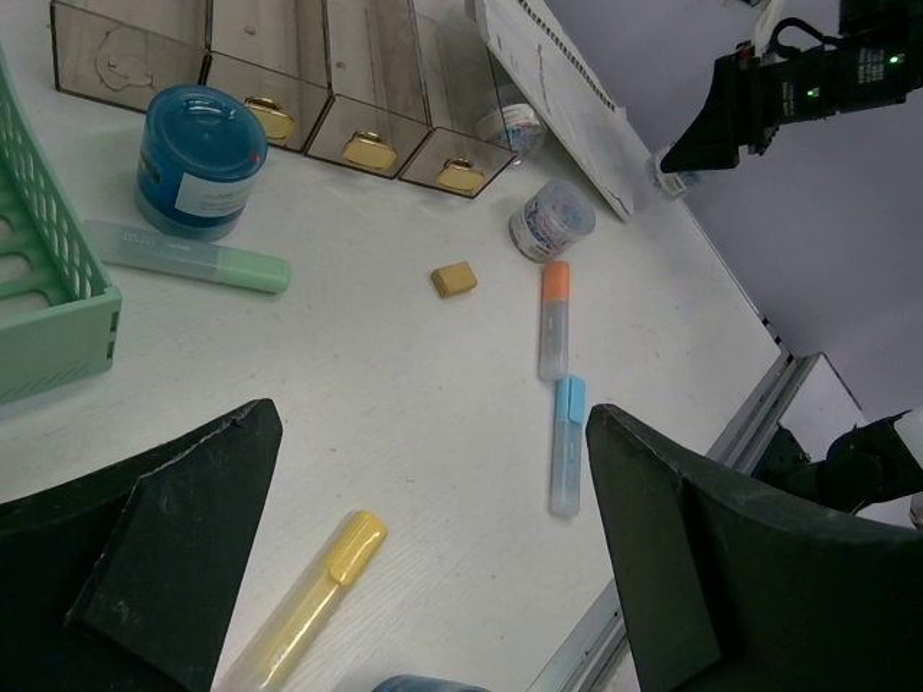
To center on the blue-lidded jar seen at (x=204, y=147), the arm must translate left.
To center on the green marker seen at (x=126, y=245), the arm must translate left.
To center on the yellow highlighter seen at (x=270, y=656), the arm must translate left.
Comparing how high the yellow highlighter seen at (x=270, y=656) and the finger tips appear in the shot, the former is lower.
